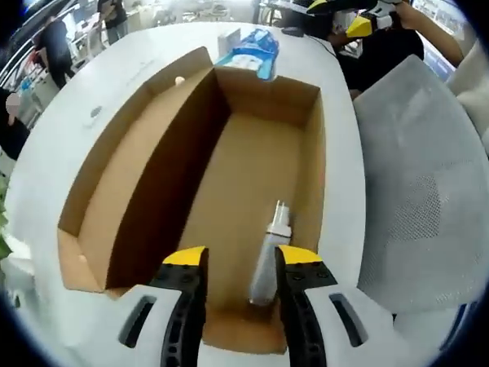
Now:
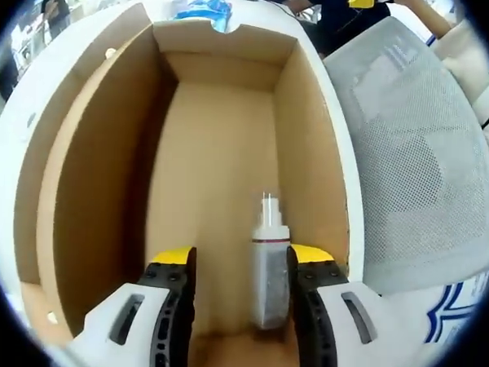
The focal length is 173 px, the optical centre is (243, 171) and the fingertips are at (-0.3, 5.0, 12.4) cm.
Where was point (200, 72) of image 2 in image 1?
[247, 107]
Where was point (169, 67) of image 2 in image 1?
[225, 100]
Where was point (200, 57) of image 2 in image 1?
[248, 95]
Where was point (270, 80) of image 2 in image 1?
[300, 119]
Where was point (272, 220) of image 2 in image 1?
[281, 221]
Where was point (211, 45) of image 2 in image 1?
[256, 88]
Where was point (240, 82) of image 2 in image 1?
[277, 118]
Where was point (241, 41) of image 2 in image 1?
[278, 88]
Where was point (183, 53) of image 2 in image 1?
[236, 91]
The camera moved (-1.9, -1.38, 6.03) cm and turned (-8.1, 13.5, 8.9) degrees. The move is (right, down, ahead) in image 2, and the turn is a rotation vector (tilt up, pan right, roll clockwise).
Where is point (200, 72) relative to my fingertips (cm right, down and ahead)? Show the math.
Match in image 1: (247, 107)
Lens distortion: too large to triangulate
Estimated depth: about 17.5 cm
Right of the camera: about -5.1 cm
Down from the camera: about -11.6 cm
Offset = (right, down, depth) - fingertips = (-5.1, -11.6, 17.5) - (-0.3, 5.0, 12.4) = (-4.8, -16.6, 5.1) cm
Would closing now pinch that exact spot? no
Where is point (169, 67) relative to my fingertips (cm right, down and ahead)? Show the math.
Match in image 1: (225, 100)
Lens distortion: too large to triangulate
Estimated depth: about 16.2 cm
Right of the camera: about -8.7 cm
Down from the camera: about -12.3 cm
Offset = (right, down, depth) - fingertips = (-8.7, -12.3, 16.2) - (-0.3, 5.0, 12.4) = (-8.4, -17.3, 3.8) cm
Would closing now pinch that exact spot? no
